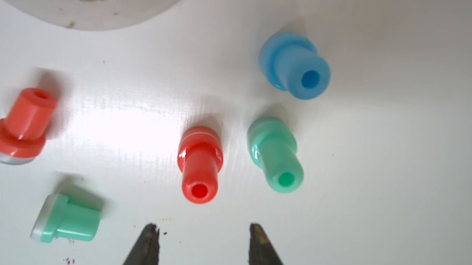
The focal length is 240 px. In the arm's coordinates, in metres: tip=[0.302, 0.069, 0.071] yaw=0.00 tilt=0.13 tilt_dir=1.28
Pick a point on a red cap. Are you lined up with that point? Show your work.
Red cap: at (201, 157)
Going straight down, the gripper lands at: (202, 196)
Offset right in the image: about -0.001 m
Offset up in the image: about 0.012 m
Image right, in the arm's axes = (cos(yaw), sin(yaw)) = (cos(0.00), sin(0.00)) = (1.000, 0.000)
Image up, in the arm's axes = (-sin(yaw), cos(yaw)) = (0.000, 1.000)
Move = offset right * image right + offset up * image up = -0.001 * (1.000, 0.000) + 0.012 * (0.000, 1.000) = (-0.001, 0.012) m
New position = tip + move = (0.302, 0.069) + (-0.001, 0.012) = (0.301, 0.081) m
Length of the move = sqrt((-0.001)^2 + 0.012^2) = 0.012 m
Lined up (within 0.02 m)? 0.012 < 0.02, so yes
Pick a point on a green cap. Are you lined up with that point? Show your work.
Green cap: at (271, 139)
Going straight down, the gripper lands at: (202, 196)
Offset right in the image: about 0.037 m
Offset up in the image: about 0.018 m
Image right, in the arm's axes = (cos(yaw), sin(yaw)) = (cos(0.00), sin(0.00)) = (1.000, 0.000)
Image up, in the arm's axes = (-sin(yaw), cos(yaw)) = (0.000, 1.000)
Move = offset right * image right + offset up * image up = 0.037 * (1.000, 0.000) + 0.018 * (0.000, 1.000) = (0.037, 0.018) m
New position = tip + move = (0.302, 0.069) + (0.037, 0.018) = (0.339, 0.087) m
Length of the move = sqrt(0.037^2 + 0.018^2) = 0.041 m
Lined up (within 0.02 m)? 0.041 >= 0.02, so no
